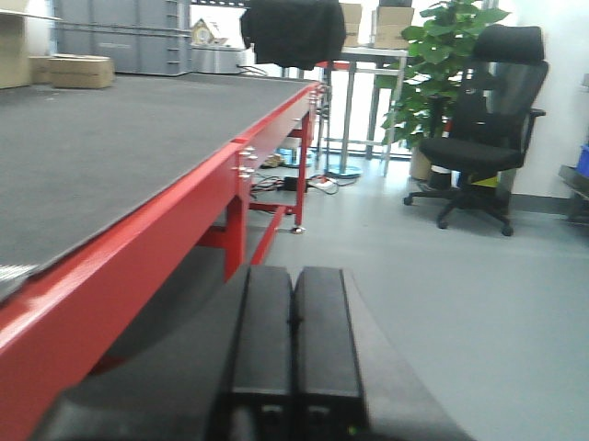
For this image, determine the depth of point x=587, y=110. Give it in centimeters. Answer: 280 cm
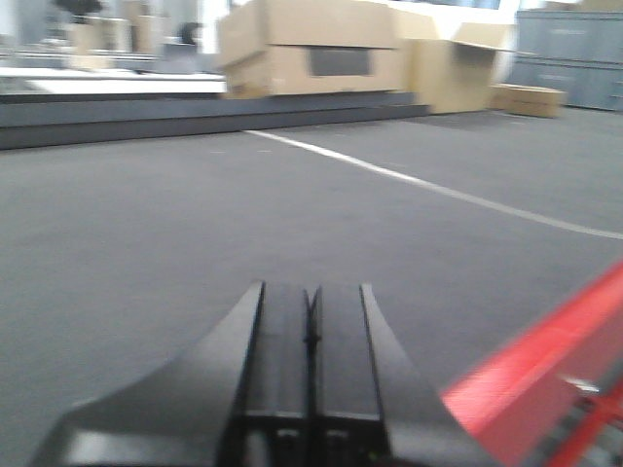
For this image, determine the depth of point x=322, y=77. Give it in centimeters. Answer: 121 cm
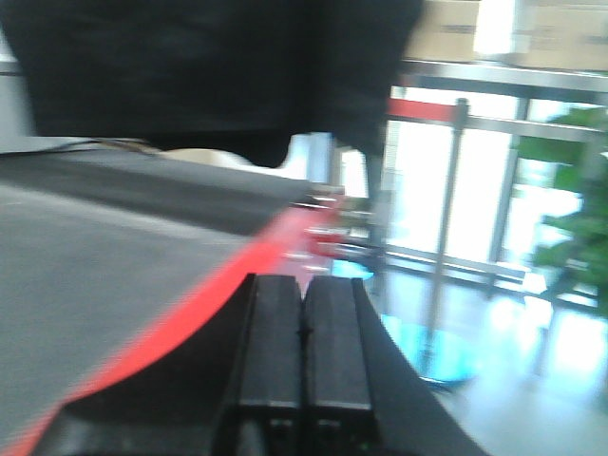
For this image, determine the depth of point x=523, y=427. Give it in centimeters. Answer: 135 cm
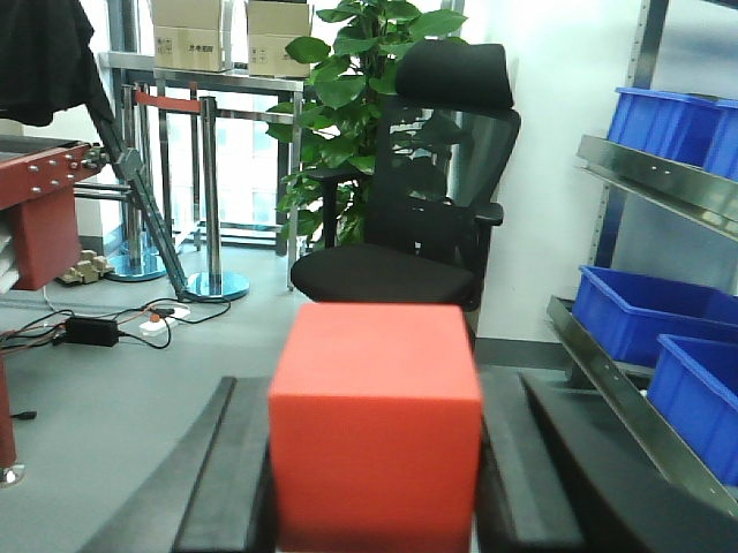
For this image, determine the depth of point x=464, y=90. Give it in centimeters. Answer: 188 cm
